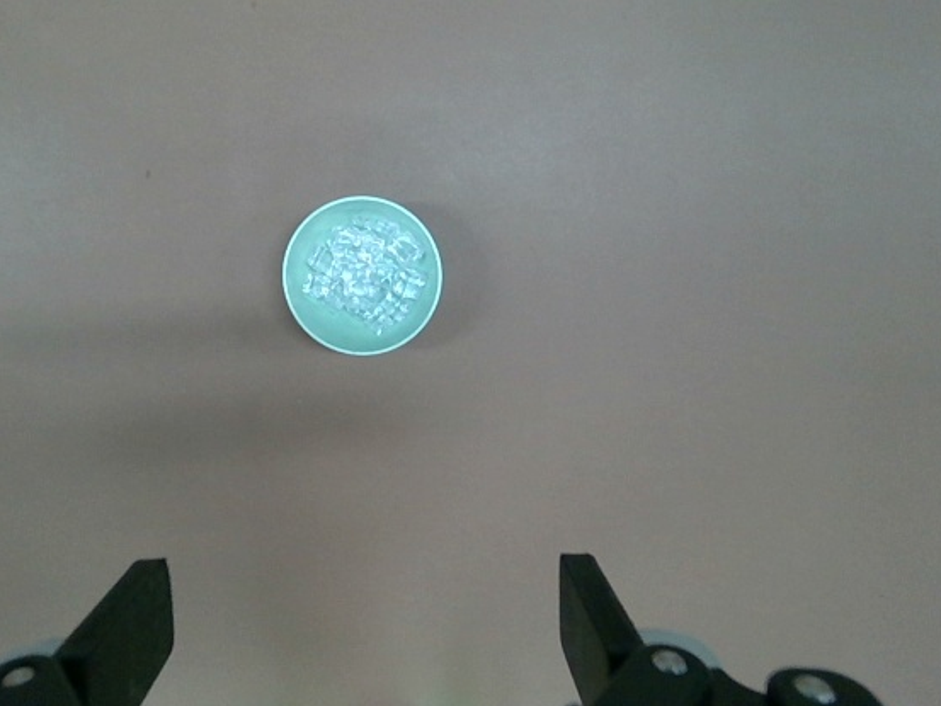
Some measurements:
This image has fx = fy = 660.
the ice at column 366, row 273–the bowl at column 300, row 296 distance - 6.2 cm
